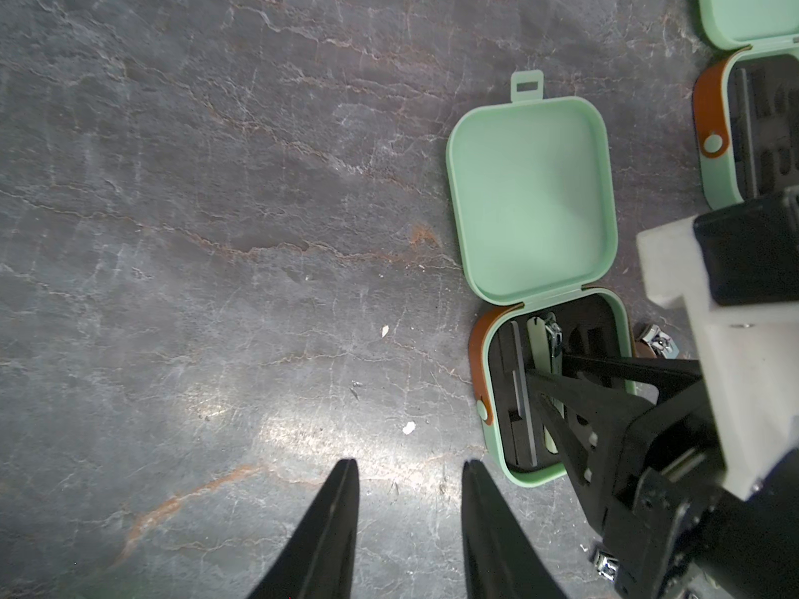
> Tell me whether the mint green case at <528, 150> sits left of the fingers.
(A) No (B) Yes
A
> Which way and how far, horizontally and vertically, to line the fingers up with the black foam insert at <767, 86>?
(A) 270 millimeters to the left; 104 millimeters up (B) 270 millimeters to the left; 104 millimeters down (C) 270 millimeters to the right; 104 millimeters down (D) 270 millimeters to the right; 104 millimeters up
D
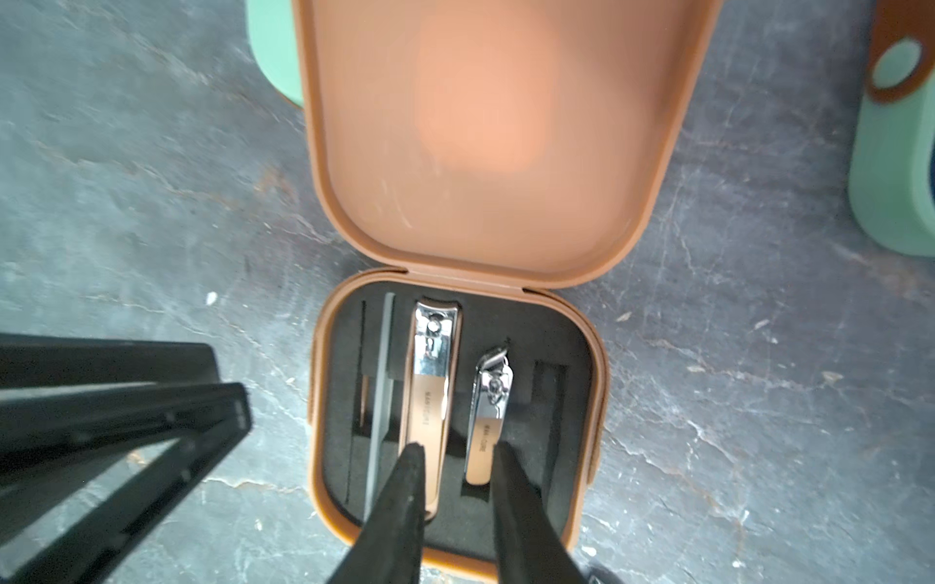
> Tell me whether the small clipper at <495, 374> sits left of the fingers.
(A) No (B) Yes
A
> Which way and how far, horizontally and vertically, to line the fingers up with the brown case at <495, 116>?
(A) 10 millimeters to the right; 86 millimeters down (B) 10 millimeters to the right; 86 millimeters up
B
